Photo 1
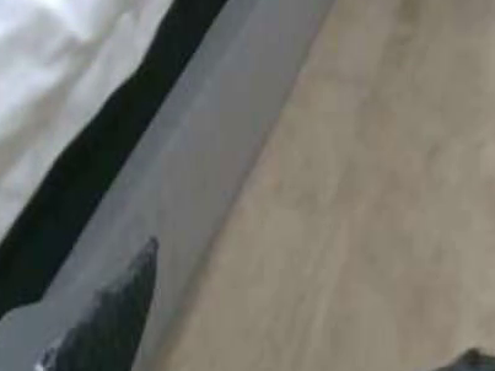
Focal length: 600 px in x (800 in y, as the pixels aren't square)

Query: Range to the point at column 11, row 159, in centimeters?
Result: 40.5 cm.
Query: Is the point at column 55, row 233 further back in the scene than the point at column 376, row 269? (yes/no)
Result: No.
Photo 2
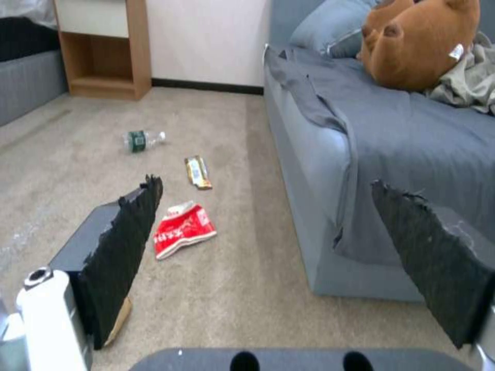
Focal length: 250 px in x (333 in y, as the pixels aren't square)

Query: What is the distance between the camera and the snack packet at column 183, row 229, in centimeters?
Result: 68.2 cm.
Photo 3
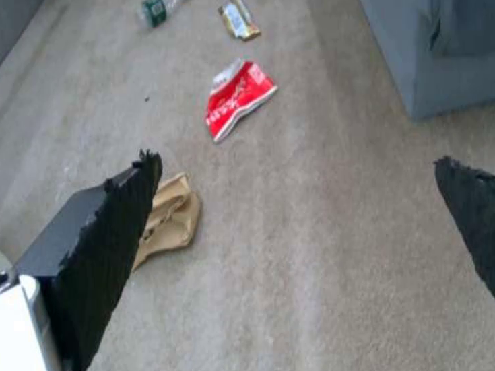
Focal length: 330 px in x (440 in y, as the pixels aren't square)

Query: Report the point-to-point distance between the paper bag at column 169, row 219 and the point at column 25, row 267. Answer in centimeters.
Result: 49.9 cm.
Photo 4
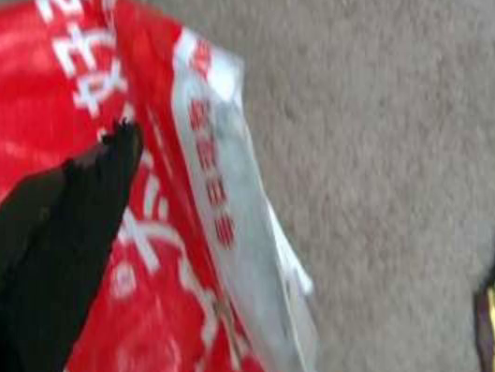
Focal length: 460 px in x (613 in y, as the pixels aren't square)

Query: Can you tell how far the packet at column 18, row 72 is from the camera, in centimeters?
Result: 13.7 cm.
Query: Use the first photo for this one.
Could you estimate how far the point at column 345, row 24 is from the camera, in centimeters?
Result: 115.4 cm.
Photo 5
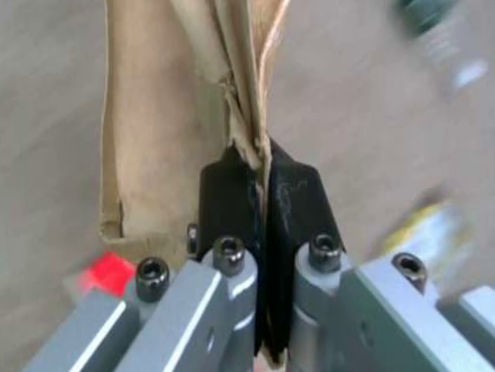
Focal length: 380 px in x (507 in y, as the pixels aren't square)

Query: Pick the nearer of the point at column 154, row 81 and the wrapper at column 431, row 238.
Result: The point at column 154, row 81.
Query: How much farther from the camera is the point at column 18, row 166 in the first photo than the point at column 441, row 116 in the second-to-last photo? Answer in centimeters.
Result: 16.0 cm.
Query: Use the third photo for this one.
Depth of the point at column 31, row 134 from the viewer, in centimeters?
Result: 92.3 cm.
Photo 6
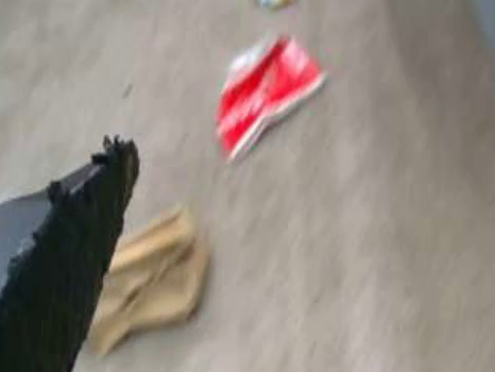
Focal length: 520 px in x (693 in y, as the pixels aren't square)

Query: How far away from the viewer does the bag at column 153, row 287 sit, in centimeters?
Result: 60.2 cm.
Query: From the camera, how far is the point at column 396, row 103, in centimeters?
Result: 68.5 cm.
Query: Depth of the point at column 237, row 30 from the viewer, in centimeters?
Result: 90.7 cm.
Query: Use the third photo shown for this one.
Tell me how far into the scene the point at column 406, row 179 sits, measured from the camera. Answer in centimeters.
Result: 51.1 cm.
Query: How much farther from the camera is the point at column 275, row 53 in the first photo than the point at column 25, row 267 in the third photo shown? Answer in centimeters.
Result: 84.8 cm.
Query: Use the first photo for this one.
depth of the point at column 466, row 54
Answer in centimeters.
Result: 107.2 cm.
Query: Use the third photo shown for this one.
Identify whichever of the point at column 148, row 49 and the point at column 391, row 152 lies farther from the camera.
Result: The point at column 148, row 49.
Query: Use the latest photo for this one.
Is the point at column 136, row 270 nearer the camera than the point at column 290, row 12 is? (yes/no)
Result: Yes.
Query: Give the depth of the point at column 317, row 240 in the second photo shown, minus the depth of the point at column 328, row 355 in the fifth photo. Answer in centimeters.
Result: 44.0 cm.
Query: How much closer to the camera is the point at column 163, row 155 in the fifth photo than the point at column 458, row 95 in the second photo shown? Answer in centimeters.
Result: 51.0 cm.
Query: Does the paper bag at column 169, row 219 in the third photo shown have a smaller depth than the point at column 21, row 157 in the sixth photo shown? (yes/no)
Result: Yes.
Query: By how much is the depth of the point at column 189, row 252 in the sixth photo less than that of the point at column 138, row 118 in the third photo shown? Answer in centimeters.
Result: 21.6 cm.
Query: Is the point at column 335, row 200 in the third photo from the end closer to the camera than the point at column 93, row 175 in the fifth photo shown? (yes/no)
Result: Yes.
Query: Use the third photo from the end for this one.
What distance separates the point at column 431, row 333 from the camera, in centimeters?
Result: 24.4 cm.
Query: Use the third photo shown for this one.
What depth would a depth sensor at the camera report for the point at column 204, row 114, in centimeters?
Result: 75.5 cm.
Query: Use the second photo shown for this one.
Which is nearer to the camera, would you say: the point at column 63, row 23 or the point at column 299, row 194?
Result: The point at column 299, row 194.
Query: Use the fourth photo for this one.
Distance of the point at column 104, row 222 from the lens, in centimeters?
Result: 10.8 cm.
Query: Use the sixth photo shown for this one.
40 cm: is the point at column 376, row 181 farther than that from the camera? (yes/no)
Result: Yes.
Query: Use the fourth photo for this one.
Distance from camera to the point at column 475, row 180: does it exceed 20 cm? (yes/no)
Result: Yes.
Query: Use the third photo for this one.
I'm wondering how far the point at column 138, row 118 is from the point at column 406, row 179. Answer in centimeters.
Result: 61.7 cm.
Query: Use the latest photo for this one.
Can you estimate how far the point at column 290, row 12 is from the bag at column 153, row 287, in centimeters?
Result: 45.7 cm.
